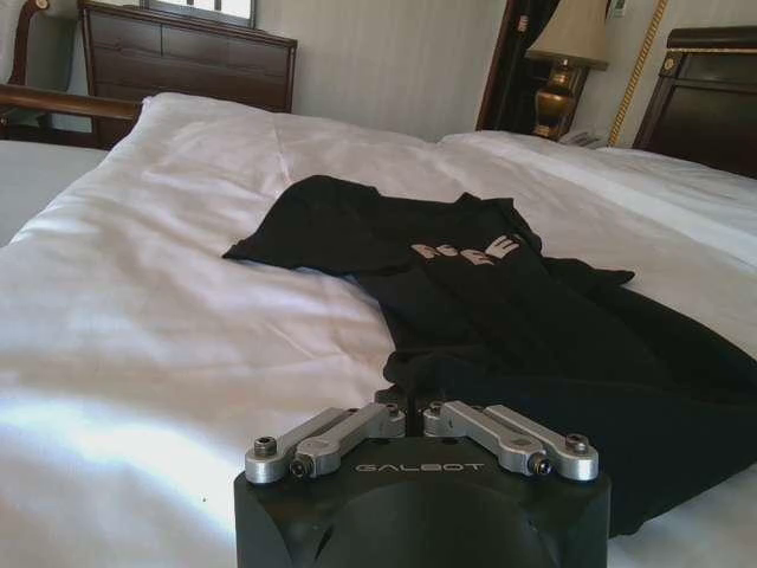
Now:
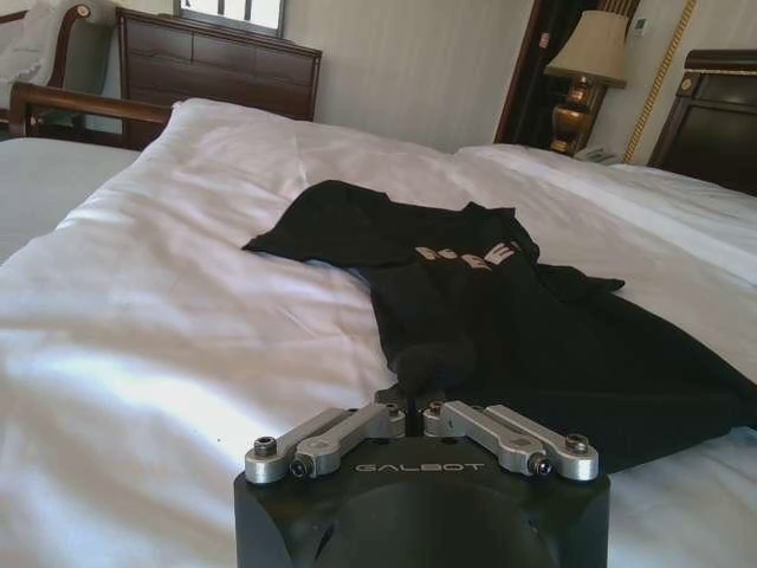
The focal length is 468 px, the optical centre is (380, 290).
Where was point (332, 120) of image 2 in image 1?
[311, 111]
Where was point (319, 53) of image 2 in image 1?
[294, 43]
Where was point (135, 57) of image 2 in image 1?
[101, 51]
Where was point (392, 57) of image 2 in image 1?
[369, 45]
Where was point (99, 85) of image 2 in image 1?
[65, 82]
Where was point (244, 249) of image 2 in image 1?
[224, 257]
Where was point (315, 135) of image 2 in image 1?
[295, 127]
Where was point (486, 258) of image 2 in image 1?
[488, 252]
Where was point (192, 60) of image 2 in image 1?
[161, 53]
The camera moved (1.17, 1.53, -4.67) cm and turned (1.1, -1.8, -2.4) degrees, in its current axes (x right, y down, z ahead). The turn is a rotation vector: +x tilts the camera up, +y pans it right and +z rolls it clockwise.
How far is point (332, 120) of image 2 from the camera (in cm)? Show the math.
Same point in image 1: (311, 111)
Lens distortion: small
Corrected for the turn = (311, 111) rotated by (-1.1, 1.8, 2.4) degrees = (334, 120)
Shift in x = 334 - 332 = 2 px, too small to triangulate
Depth: about 349.6 cm
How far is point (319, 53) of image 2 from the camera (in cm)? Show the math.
Same point in image 1: (294, 43)
Lens distortion: small
Corrected for the turn = (294, 43) rotated by (-1.1, 1.8, 2.4) degrees = (320, 53)
Shift in x = 320 - 319 = 1 px, too small to triangulate
Depth: about 286.5 cm
